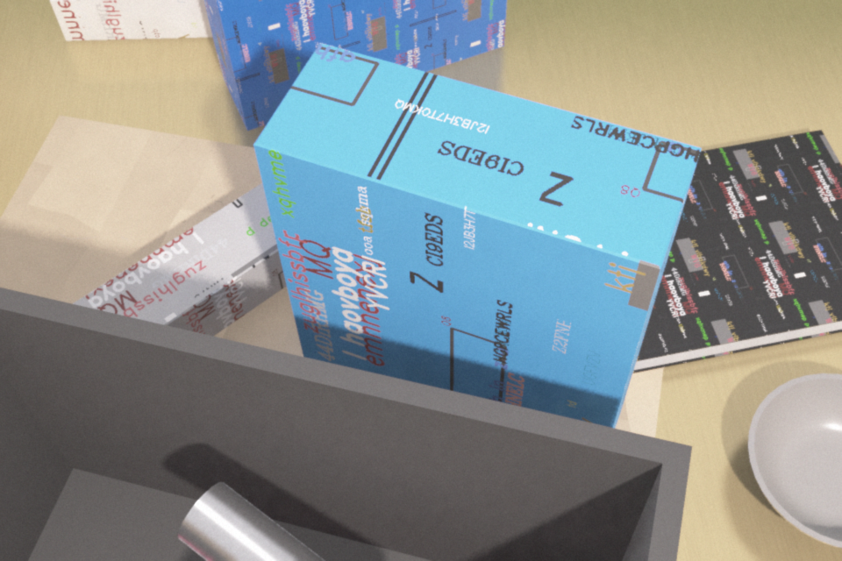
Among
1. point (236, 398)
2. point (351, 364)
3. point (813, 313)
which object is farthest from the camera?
point (813, 313)

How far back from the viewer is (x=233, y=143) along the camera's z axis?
0.677 metres

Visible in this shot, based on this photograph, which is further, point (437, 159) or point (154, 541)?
point (154, 541)

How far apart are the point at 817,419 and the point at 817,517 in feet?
0.176

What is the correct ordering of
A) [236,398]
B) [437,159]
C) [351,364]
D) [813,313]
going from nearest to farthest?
[437,159]
[236,398]
[351,364]
[813,313]

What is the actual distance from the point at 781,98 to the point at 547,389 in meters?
0.340

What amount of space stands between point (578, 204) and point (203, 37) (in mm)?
440

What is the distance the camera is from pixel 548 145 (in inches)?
15.32

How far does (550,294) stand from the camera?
1.300 ft

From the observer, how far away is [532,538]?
1.490 feet

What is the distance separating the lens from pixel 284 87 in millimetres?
665

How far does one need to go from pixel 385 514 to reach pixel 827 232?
31.6 cm

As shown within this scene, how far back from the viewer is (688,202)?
621 millimetres

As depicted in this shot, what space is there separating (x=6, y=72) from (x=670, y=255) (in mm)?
466

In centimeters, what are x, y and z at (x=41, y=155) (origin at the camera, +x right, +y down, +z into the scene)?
(-24.6, -8.1, 67.3)

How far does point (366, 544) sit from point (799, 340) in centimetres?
26.8

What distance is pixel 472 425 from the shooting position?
37.8 centimetres

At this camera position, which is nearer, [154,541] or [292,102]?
[292,102]

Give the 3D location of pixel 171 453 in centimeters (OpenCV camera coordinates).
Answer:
(-11.8, 8.2, 48.8)

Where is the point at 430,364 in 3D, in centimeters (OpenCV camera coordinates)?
(0.4, 3.9, 48.1)

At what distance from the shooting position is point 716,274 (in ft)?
1.943

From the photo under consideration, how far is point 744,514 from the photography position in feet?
1.736
